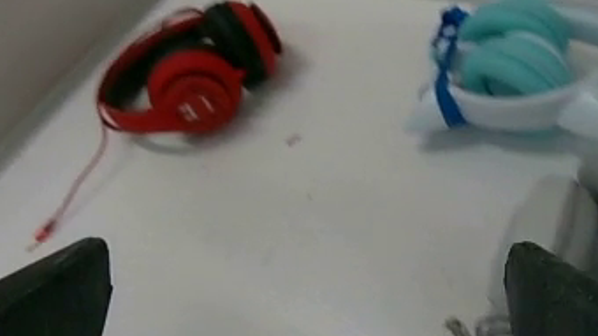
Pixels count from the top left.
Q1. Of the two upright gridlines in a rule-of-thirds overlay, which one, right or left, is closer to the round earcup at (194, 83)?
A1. Left

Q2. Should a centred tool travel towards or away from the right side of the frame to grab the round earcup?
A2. Away from

